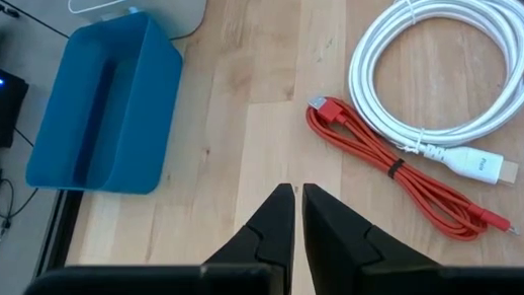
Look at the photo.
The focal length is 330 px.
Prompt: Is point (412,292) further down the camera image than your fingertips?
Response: yes

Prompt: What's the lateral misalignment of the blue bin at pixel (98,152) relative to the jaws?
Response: left by 20.9cm

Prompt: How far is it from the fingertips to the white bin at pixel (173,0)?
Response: ~31.0cm

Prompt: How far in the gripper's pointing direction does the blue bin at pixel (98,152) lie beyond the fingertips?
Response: ~26.2cm

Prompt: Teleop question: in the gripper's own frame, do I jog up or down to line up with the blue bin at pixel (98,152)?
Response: down

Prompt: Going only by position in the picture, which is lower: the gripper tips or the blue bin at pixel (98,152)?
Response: the gripper tips

